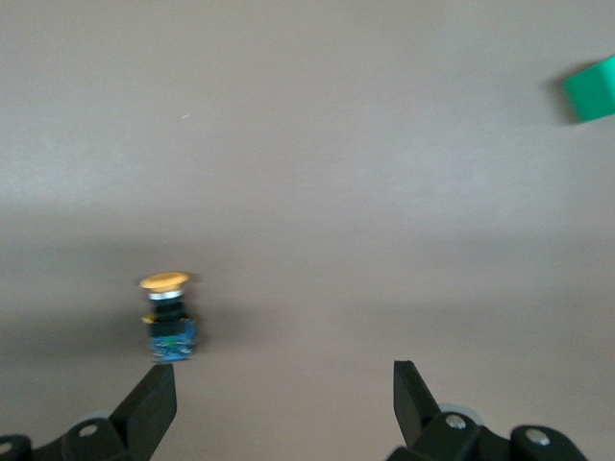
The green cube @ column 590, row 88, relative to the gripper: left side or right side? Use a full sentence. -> To reach the green cube @ column 590, row 88, the hand has to go right.
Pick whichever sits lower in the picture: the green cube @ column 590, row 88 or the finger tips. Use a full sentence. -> In the picture, the finger tips appear lower than the green cube @ column 590, row 88.
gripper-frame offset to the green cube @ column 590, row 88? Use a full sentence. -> Using the gripper's own axes, the move from the fingertips to the green cube @ column 590, row 88 is 11.0 inches right, 6.8 inches up and 8.1 inches forward.
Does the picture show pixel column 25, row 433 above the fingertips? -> No.
